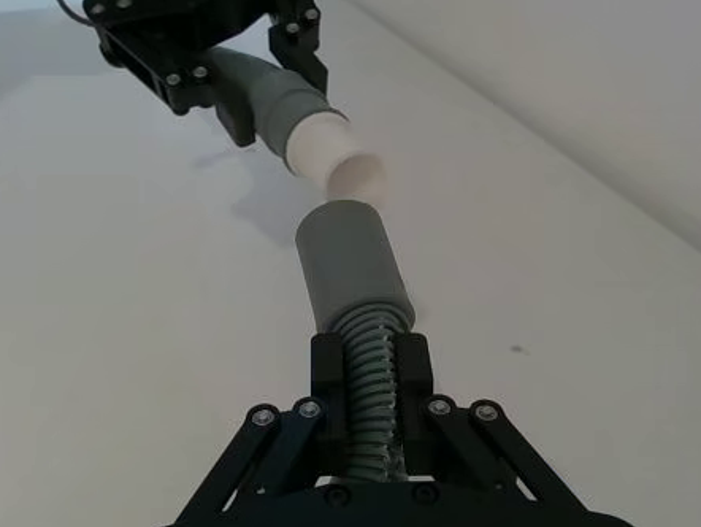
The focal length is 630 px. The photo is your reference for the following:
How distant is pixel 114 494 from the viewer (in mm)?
272

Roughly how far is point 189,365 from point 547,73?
1.377 ft

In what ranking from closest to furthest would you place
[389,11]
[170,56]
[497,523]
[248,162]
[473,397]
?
[497,523] → [170,56] → [473,397] → [248,162] → [389,11]

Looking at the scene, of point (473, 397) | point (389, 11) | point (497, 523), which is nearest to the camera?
point (497, 523)

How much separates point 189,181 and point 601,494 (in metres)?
0.335

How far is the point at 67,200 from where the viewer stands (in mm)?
438

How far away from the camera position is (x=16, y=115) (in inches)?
20.71

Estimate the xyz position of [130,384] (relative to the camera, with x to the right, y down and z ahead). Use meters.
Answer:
(-0.114, 0.063, 0.320)

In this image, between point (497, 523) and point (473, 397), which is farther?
point (473, 397)

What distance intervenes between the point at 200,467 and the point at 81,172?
0.276 metres

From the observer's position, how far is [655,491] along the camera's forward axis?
0.289 m

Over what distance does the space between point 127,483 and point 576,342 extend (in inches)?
10.26

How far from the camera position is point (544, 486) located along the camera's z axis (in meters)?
0.123

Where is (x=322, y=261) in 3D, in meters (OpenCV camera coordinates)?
(-0.008, -0.001, 0.182)

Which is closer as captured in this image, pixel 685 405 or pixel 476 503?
pixel 476 503

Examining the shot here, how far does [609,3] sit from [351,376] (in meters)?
0.446

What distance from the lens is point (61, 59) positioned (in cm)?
60.6

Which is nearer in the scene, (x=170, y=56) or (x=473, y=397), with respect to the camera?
(x=170, y=56)

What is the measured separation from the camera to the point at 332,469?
5.81 inches

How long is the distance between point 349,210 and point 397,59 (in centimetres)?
52.9

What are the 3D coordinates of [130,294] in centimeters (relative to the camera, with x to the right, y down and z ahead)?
(-13.1, 1.9, 37.0)

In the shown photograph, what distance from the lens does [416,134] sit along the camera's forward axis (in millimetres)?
561

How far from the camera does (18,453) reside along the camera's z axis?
0.940 feet
